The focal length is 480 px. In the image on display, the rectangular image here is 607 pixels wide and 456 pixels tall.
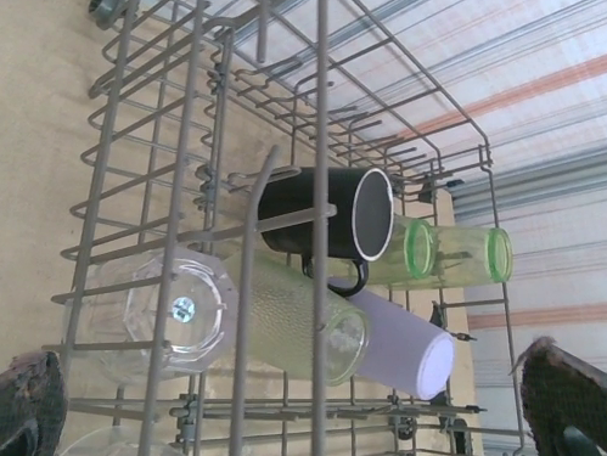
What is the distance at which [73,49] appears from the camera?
1.206 feet

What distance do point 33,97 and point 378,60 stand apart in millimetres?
407

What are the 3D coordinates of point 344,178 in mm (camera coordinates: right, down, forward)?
(34, -41, 393)

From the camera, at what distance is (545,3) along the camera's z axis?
0.51 meters

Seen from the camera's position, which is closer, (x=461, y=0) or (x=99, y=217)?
(x=99, y=217)

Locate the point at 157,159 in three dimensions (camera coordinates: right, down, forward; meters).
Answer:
(-0.127, -0.059, 0.405)

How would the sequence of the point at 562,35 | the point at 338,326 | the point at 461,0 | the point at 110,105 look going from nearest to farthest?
the point at 110,105
the point at 338,326
the point at 461,0
the point at 562,35

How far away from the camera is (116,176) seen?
375 mm

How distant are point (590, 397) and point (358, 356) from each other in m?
0.29

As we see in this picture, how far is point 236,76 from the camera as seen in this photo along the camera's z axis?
1.672ft

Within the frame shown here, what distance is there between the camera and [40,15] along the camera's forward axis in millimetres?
351

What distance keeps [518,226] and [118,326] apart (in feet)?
2.86

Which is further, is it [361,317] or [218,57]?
[218,57]

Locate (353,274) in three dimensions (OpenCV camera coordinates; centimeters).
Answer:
(4.7, 4.3, 45.4)

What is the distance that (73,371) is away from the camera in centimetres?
32.2

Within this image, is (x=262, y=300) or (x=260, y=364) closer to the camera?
(x=262, y=300)

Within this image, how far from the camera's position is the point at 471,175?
0.94 meters

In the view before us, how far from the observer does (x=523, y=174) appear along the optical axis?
36.18 inches

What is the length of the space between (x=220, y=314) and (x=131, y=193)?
169 mm

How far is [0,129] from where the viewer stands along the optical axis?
0.31 metres

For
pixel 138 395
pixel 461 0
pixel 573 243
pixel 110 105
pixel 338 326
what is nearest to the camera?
pixel 110 105

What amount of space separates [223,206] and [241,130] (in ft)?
0.32

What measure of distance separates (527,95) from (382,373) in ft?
1.57
